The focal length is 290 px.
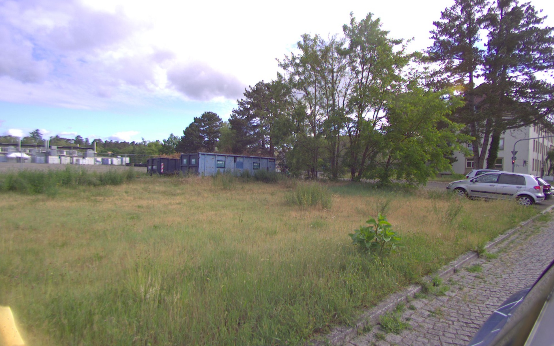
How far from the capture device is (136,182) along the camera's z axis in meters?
13.8

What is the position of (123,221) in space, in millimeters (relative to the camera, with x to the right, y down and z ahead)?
(-3423, 1152, 6557)

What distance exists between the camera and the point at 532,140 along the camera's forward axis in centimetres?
4916

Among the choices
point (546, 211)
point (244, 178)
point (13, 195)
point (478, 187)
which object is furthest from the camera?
point (244, 178)

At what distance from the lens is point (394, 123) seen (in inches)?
613

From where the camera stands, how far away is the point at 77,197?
33.1ft

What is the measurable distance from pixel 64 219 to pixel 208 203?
4.13 m

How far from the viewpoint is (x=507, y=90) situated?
3057 centimetres

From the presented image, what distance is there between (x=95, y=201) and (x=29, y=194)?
8.38 feet

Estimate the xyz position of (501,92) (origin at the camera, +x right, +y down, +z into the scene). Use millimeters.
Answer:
(21735, -7108, 27300)

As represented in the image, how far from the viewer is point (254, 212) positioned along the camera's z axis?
336 inches

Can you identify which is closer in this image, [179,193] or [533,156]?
[179,193]

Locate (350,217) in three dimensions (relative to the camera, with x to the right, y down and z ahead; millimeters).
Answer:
(2182, 1290, 8077)

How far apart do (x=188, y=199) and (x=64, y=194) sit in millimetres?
4381

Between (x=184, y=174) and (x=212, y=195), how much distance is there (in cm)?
447

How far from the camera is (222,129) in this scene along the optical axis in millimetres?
72267

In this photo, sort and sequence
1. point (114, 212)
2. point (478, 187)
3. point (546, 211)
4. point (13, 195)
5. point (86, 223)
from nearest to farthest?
1. point (86, 223)
2. point (114, 212)
3. point (13, 195)
4. point (546, 211)
5. point (478, 187)

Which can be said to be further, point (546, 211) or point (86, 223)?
point (546, 211)

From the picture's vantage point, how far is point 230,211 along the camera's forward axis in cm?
844

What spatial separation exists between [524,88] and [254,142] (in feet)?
126

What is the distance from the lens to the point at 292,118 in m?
17.8

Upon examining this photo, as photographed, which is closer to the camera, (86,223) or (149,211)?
(86,223)

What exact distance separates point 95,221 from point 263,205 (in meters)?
4.98
